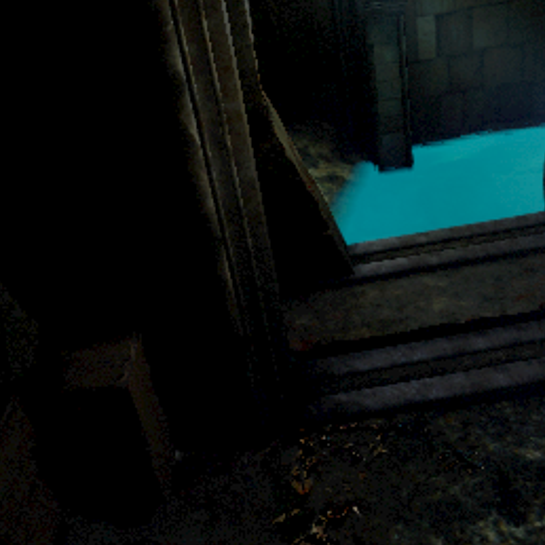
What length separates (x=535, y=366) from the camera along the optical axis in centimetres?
340

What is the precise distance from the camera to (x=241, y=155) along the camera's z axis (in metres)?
2.75

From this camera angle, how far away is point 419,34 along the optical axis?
35.0ft

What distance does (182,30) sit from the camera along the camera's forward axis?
7.87ft

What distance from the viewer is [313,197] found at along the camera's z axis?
4.23 m

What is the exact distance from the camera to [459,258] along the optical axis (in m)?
4.46

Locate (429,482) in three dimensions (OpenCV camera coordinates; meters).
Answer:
(0.70, 0.92, 2.93)

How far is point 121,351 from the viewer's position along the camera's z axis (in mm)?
2719

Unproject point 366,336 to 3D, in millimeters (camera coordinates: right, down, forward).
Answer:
(549, 369, 3852)

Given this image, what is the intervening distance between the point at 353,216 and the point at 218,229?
710 centimetres

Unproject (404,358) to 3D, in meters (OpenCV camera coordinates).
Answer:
(0.73, 0.47, 3.65)

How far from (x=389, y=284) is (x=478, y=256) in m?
0.67

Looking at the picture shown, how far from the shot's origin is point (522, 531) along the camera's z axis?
2.64 meters

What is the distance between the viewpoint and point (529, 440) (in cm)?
309
